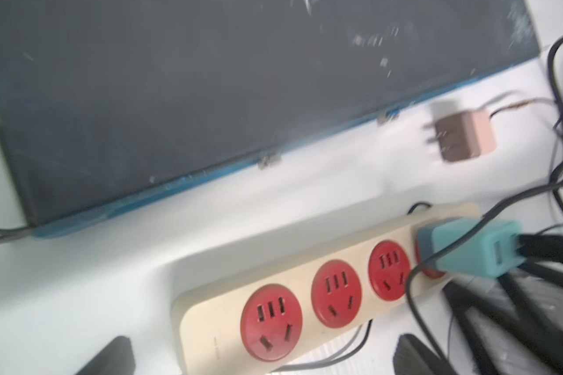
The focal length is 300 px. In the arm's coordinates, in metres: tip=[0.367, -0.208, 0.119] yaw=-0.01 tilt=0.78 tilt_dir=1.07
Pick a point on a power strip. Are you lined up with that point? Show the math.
Power strip: pixel (202, 329)
Spot straight below the gripper: (210, 309)
Error right in the image ≈ -0.004 m
Error up in the image ≈ -0.009 m
Image right, in the arm's axes = (cos(yaw), sin(yaw)) = (cos(-0.01), sin(-0.01)) = (1.000, -0.010)
Image up, in the arm's axes = (-sin(yaw), cos(yaw)) = (0.010, 1.000)
Move = error right · image right + error up · image up = -0.004 · (1.000, -0.010) + (-0.009) · (0.010, 1.000) = (-0.004, -0.009) m
Goal = tip + move = (0.367, -0.208) + (-0.004, -0.009) = (0.363, -0.217) m
Distance to move = √((-0.004)² + (-0.009)²) = 0.010 m
Lined up (within 0.02 m)? 0.010 < 0.02, so yes
